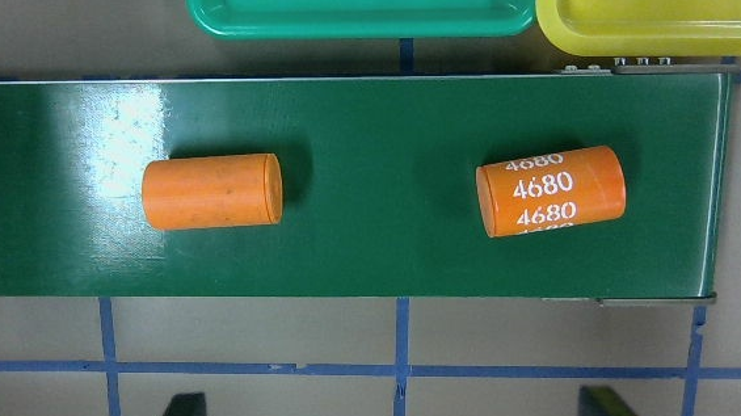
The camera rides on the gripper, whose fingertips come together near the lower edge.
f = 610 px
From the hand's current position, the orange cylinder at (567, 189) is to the right.
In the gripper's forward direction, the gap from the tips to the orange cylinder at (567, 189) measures 22.1 centimetres.
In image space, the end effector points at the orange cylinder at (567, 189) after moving up.
